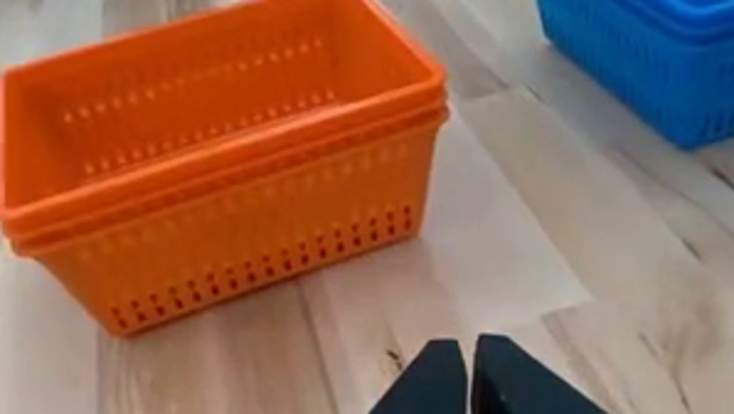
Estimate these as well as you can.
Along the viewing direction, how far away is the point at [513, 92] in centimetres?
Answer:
39.5
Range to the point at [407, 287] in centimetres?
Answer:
29.6
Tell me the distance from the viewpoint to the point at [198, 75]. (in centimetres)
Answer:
36.5
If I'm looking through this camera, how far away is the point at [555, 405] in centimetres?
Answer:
8.2
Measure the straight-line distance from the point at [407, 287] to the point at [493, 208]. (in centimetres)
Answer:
5.5
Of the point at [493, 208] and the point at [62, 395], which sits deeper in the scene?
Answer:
point at [493, 208]
